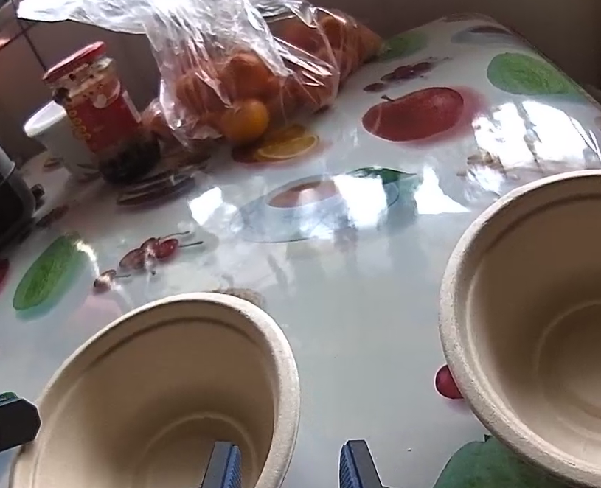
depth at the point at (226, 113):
37.6 centimetres
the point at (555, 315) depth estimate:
16.9 centimetres
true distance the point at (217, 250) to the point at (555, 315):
20.1 centimetres
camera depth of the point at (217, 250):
28.8 centimetres
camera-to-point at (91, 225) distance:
38.1 centimetres
